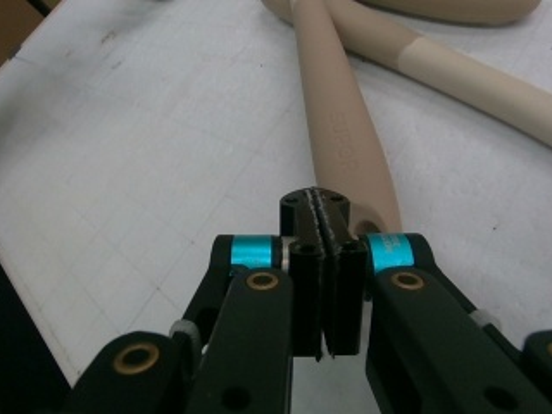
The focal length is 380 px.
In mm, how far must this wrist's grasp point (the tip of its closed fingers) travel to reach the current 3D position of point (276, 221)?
33

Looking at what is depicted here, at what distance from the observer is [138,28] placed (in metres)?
0.29

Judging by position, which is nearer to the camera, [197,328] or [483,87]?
[197,328]

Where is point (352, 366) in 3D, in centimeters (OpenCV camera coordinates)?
(2.2, 4.6, 10.9)

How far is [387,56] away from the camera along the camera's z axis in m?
0.14

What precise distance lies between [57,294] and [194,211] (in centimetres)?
8.4

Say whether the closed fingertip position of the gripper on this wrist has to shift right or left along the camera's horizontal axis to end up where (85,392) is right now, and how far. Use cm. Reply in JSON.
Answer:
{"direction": "left", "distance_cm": 3.3}

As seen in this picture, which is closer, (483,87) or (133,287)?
(483,87)

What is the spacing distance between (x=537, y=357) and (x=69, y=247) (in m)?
0.21

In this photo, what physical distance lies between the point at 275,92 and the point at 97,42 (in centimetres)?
22.5

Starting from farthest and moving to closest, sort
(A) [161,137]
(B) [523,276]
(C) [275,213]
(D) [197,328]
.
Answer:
(A) [161,137], (C) [275,213], (B) [523,276], (D) [197,328]

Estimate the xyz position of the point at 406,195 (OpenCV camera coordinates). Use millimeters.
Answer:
(44, -4, 126)

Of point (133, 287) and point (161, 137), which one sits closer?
point (133, 287)

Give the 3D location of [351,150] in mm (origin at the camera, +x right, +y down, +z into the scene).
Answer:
(21, -16, 106)

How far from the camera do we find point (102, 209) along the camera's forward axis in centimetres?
20.0

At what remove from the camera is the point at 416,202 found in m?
0.12

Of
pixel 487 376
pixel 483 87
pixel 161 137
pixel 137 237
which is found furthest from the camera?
pixel 161 137

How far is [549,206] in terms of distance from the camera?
10.5cm

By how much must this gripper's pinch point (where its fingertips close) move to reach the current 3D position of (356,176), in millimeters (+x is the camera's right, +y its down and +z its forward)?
(14, -14, -11)

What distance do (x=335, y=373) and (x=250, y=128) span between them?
11.3cm

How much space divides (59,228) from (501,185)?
0.21m

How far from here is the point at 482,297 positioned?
0.335 ft

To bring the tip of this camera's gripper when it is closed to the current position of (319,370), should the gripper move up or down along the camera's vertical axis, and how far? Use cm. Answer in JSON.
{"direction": "down", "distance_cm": 4.2}

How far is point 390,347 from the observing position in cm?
6.7

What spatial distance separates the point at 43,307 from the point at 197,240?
92mm

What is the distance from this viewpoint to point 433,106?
0.14m

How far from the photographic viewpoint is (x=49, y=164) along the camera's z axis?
0.25 metres
